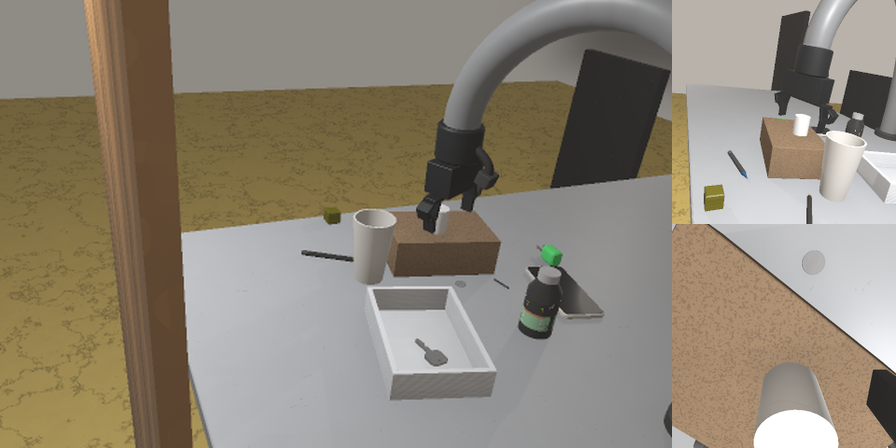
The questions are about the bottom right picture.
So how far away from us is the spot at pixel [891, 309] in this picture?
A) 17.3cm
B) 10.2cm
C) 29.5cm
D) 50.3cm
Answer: A
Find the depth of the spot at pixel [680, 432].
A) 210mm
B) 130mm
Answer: A
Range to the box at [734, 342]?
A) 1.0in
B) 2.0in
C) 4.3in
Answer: C
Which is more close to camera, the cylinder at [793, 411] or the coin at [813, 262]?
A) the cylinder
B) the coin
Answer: A
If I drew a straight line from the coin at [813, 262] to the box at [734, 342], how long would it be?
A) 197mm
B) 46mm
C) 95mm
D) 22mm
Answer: C
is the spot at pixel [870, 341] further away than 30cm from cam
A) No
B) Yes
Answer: A
